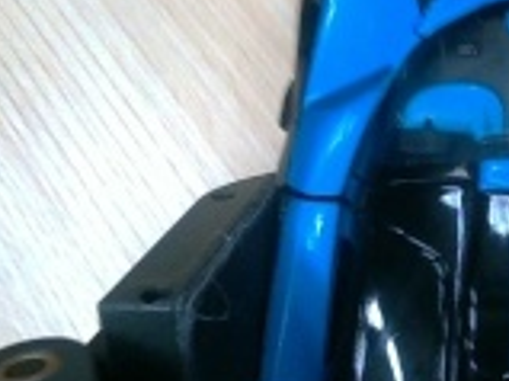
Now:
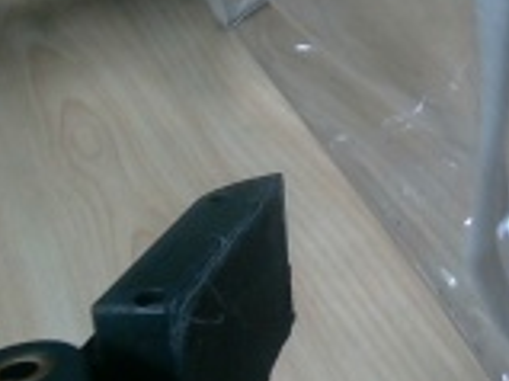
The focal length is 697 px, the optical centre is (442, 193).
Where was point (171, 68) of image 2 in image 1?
out of view
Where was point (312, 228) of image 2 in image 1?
out of view
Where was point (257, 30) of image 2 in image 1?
out of view
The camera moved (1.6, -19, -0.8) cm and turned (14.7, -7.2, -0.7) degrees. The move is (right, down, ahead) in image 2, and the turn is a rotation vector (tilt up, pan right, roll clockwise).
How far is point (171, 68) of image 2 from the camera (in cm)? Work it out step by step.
Same point in image 1: out of view, so can't triangulate
Estimated depth ≈ 33.2 cm
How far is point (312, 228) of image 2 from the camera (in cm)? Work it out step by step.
Same point in image 1: out of view, so can't triangulate
Estimated depth ≈ 26.6 cm
